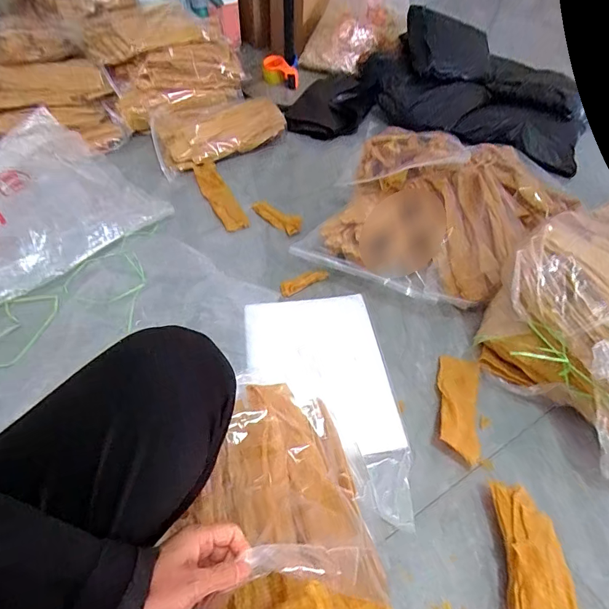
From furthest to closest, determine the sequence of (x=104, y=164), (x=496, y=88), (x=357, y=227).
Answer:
(x=496, y=88) → (x=104, y=164) → (x=357, y=227)

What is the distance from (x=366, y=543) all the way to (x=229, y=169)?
1019mm

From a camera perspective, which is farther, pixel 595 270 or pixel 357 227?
pixel 357 227

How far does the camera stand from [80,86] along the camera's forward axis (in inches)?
46.36

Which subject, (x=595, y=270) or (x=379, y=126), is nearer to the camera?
(x=595, y=270)

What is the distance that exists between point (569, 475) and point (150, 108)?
1.370 meters

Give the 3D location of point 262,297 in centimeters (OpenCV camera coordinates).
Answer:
(-9.2, -1.6, 87.8)

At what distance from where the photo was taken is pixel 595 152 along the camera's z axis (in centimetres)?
117.5

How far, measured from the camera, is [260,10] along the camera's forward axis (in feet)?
4.921

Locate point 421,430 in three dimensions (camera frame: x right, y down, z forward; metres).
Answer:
(0.209, 0.226, 0.709)

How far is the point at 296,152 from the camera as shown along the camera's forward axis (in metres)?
1.243

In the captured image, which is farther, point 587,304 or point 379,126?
point 379,126

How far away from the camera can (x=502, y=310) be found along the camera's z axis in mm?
753

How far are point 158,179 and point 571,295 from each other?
3.426 ft

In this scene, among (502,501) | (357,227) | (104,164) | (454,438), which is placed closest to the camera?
(502,501)

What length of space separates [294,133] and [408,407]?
911mm

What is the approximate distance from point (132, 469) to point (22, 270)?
0.775 meters

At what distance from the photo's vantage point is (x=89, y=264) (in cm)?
91.6

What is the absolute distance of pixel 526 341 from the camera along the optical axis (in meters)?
0.727

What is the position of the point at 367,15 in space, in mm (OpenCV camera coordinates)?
(216, -993, 1363)

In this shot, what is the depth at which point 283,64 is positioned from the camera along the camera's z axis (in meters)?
1.269

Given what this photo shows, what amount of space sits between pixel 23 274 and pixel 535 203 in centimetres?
118.7

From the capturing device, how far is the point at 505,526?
0.584 m
